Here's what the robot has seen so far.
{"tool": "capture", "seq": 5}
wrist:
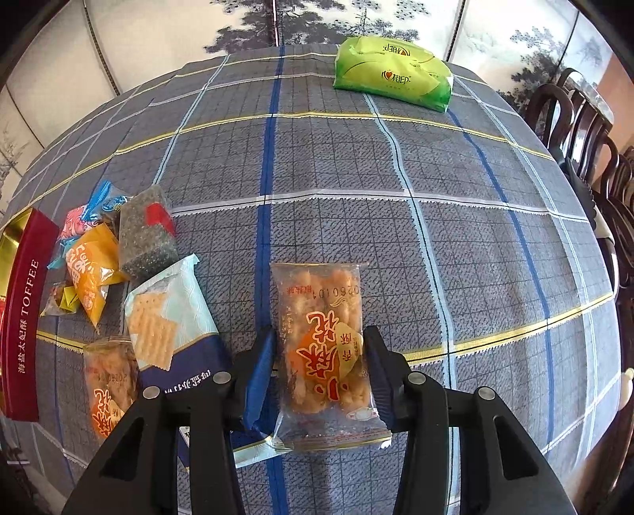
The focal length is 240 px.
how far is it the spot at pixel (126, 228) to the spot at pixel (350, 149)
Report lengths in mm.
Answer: 177
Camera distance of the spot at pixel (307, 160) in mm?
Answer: 175
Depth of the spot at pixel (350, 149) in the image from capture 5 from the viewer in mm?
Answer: 181
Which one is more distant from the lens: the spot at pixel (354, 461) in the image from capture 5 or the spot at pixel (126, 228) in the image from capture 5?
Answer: spot at pixel (126, 228) in the image from capture 5
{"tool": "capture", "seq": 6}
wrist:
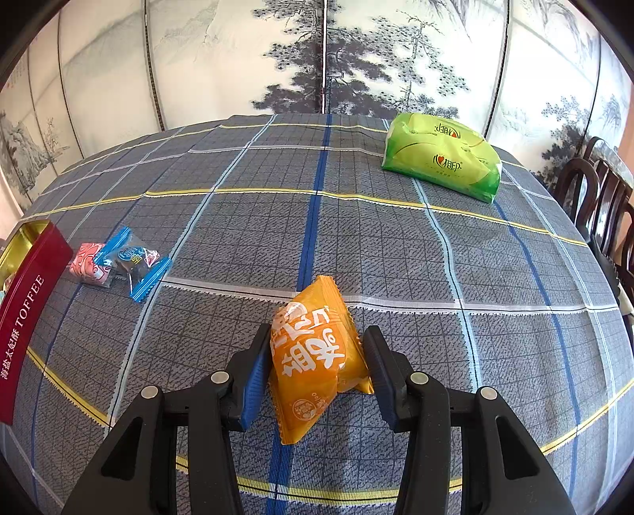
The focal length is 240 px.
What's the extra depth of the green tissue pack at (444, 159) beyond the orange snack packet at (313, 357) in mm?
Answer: 118
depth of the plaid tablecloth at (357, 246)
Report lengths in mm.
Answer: 170
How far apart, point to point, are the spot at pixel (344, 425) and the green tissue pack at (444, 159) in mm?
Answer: 243
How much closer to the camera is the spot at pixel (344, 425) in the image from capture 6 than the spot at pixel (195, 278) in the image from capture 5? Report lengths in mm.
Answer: 32
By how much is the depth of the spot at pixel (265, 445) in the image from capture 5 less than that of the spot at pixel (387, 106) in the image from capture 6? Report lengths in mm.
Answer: 402
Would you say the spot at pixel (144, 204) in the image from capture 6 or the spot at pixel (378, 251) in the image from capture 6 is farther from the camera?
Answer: spot at pixel (144, 204) in the image from capture 6
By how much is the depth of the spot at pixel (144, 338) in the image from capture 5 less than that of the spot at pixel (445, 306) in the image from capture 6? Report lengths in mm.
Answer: 31
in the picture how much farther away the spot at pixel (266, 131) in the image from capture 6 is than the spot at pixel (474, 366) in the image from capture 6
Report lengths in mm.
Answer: 218
